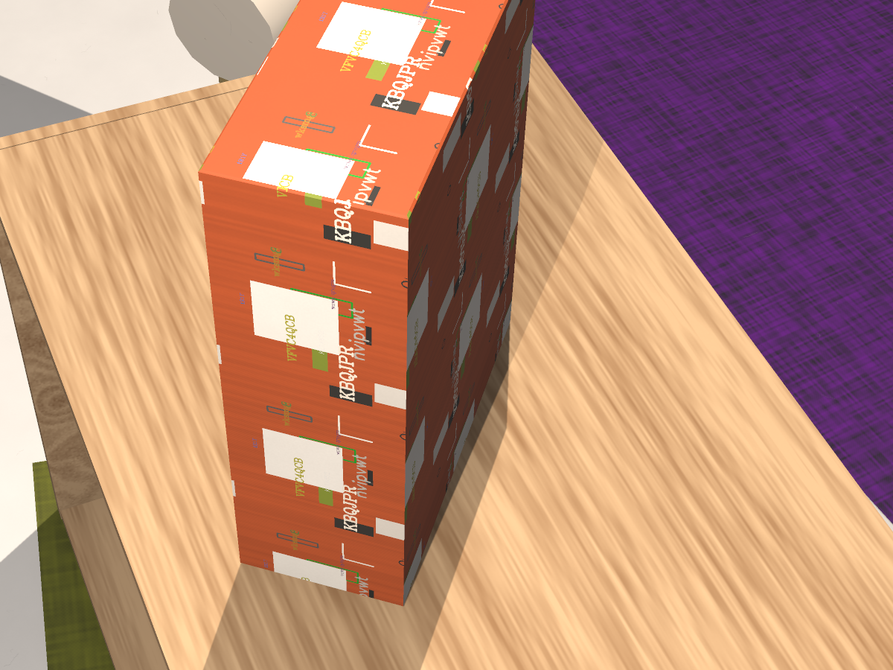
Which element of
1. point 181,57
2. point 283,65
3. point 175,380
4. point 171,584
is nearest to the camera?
point 283,65

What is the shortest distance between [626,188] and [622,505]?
0.188 meters

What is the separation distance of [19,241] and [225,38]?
0.379 meters

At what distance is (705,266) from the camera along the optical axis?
2.125 metres

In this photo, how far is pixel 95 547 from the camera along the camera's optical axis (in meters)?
1.017

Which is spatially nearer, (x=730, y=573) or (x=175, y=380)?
(x=730, y=573)

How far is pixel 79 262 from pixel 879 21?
75.24 inches

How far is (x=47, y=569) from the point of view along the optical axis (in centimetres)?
101.5

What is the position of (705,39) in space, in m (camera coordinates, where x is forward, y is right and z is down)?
(2.430, 0.366, -0.416)

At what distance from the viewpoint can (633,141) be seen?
228.0 cm

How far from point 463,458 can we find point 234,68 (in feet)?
1.690

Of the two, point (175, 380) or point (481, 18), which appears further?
point (175, 380)

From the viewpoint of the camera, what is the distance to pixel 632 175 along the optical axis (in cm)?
223.5

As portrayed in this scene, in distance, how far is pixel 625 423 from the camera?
0.722m

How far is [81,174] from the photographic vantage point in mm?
817

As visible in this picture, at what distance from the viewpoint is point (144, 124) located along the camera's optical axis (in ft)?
2.764

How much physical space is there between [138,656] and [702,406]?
0.398 metres

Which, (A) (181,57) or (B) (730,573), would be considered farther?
(A) (181,57)

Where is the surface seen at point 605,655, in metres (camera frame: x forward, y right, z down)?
(0.646, 0.060, 0.120)

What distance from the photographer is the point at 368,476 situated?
23.77 inches

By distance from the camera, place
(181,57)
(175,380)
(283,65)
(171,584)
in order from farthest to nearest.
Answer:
(181,57)
(175,380)
(171,584)
(283,65)

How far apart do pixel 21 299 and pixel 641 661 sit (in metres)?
0.415

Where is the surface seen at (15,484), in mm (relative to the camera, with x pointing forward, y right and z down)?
(1057, -264, 92)
